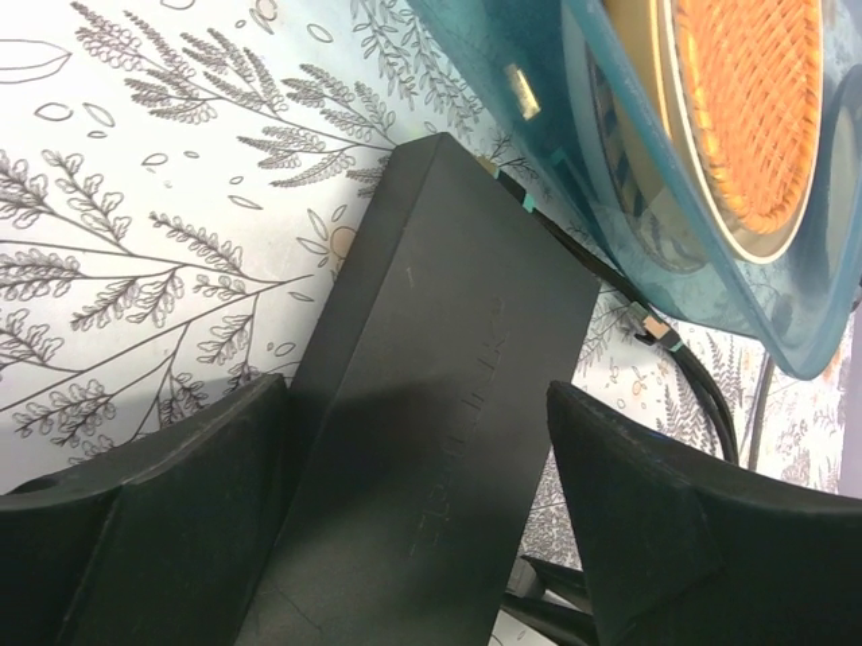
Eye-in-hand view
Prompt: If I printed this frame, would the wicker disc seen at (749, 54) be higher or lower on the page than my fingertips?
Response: higher

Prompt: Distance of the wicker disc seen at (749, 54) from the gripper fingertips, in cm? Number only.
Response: 24.5

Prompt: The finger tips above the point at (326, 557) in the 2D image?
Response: yes

